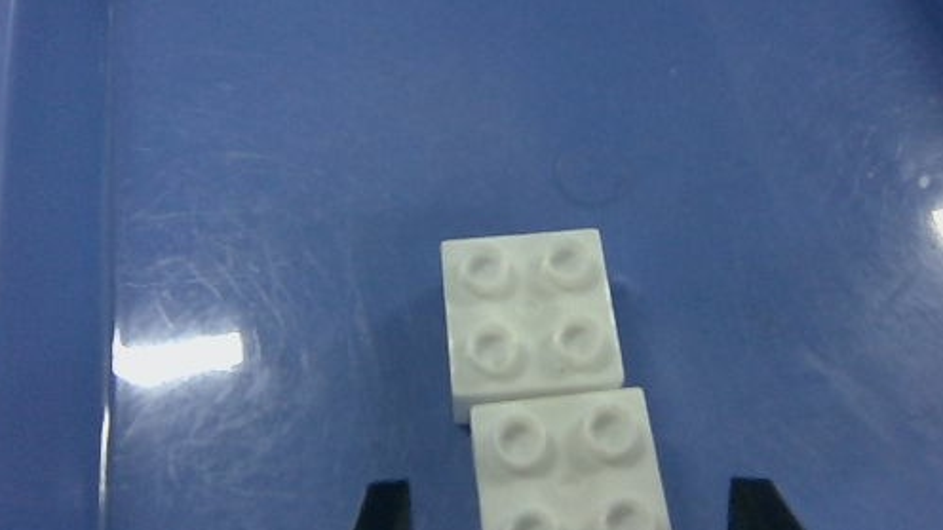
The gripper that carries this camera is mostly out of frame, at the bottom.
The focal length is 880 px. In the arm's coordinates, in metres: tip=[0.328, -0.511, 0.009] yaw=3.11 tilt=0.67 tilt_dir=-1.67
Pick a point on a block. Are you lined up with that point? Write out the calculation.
Block: at (573, 513)
Where the gripper would land if lowered straight down: (569, 527)
Error right in the image ≈ 0.000 m
Error up in the image ≈ 0.001 m
Image right, in the arm's axes = (cos(yaw), sin(yaw)) = (cos(3.11), sin(3.11)) = (-1.000, 0.032)
Image up, in the arm's axes = (-sin(yaw), cos(yaw)) = (-0.032, -1.000)
Move = error right × image right + error up × image up = 0.000 × (-1.000, 0.032) + 0.001 × (-0.032, -1.000) = (0.000, -0.001) m
Target = tip + move = (0.328, -0.511) + (0.000, -0.001) = (0.328, -0.512) m
Length of the move = √(0.000² + (-0.001)²) = 0.001 m
Lined up (within 0.02 m)? 0.001 < 0.02, so yes
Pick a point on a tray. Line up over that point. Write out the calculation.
Tray: at (303, 19)
Where the gripper would land if lowered straight down: (569, 527)
Error right in the image ≈ -0.061 m
Error up in the image ≈ 0.128 m
Image right, in the arm's axes = (cos(yaw), sin(yaw)) = (cos(3.11), sin(3.11)) = (-1.000, 0.032)
Image up, in the arm's axes = (-sin(yaw), cos(yaw)) = (-0.032, -1.000)
Move = error right × image right + error up × image up = -0.061 × (-1.000, 0.032) + 0.128 × (-0.032, -1.000) = (0.057, -0.130) m
Target = tip + move = (0.328, -0.511) + (0.057, -0.130) = (0.385, -0.641) m
Length of the move = √(0.057² + (-0.130)²) = 0.142 m
Lined up before moving (within 0.02 m)? 0.142 ≥ 0.02, so no
